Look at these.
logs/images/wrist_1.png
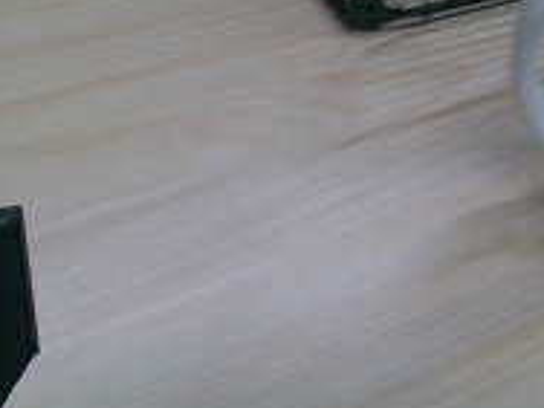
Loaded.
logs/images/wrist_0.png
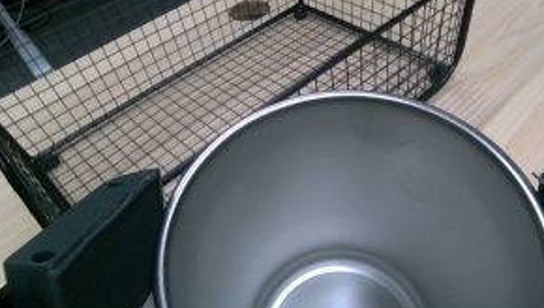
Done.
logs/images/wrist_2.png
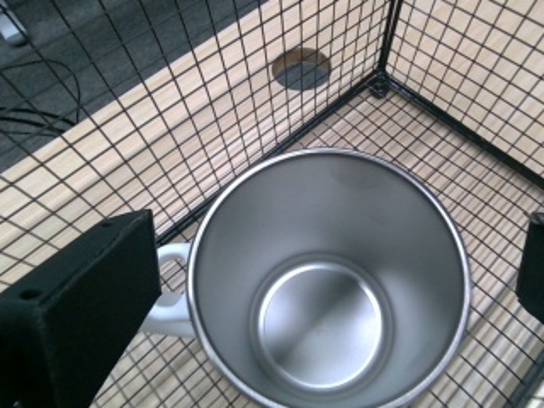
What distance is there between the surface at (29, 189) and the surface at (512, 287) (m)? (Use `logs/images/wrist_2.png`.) 0.331 m
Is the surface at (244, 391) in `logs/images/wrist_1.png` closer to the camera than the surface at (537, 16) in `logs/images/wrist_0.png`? yes
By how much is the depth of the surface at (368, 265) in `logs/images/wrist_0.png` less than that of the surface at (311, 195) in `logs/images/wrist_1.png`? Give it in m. 0.104 m
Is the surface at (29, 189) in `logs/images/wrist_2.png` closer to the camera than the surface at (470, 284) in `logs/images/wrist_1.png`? no
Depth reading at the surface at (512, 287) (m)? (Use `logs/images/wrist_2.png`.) 0.208 m
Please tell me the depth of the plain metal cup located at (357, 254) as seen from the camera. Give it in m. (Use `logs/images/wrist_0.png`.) 0.118 m
